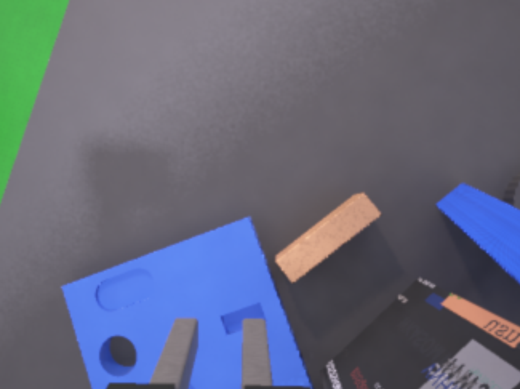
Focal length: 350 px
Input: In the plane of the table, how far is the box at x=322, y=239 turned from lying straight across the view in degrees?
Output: 38
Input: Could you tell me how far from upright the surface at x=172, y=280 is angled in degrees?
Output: 90
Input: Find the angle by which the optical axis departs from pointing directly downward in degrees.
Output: 4
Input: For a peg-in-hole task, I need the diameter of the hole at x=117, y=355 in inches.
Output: 1.3
